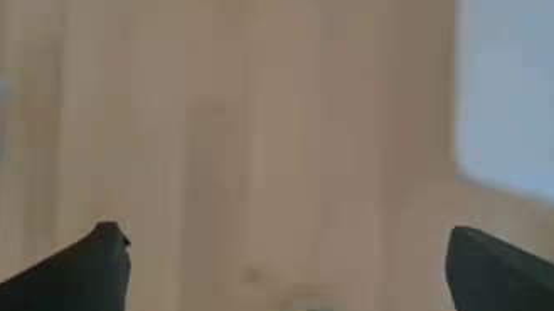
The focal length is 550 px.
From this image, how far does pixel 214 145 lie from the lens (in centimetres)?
38.9

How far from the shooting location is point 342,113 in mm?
391

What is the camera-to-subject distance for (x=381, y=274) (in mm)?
389

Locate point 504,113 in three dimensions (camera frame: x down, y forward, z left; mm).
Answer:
(-29, 385, -156)

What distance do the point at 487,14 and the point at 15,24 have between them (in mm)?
340

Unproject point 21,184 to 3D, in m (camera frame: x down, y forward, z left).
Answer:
(0.021, 0.387, 0.189)

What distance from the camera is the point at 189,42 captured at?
39.1cm

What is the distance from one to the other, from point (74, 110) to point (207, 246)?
0.14m

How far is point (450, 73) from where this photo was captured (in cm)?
39.2

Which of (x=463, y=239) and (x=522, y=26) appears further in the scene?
(x=522, y=26)

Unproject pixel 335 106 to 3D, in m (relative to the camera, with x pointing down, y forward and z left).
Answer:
(-0.035, 0.391, -0.041)

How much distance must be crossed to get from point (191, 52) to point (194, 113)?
0.145 feet

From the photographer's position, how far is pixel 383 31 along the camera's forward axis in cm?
39.3

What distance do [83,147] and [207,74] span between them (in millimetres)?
105

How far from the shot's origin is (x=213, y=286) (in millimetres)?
387

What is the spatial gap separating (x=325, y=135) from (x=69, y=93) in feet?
0.62

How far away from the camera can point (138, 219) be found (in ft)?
1.27

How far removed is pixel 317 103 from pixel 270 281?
0.13 metres

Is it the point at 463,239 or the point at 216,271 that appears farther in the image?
the point at 216,271

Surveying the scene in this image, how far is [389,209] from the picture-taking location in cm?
39.0

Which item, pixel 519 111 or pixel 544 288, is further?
pixel 519 111
